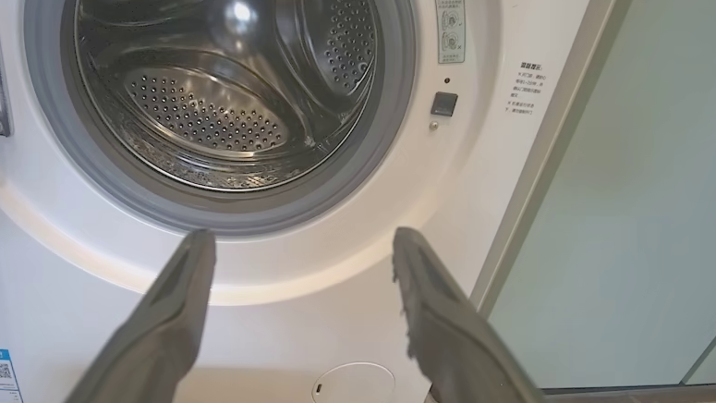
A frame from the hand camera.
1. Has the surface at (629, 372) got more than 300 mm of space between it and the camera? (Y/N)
Y
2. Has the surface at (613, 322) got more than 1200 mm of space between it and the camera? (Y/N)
N
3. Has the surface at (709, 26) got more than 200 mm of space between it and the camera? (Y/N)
Y
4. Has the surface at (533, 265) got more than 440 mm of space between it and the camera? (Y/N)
Y
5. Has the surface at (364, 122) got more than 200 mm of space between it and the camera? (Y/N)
Y
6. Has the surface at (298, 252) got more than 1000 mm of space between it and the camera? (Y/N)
N
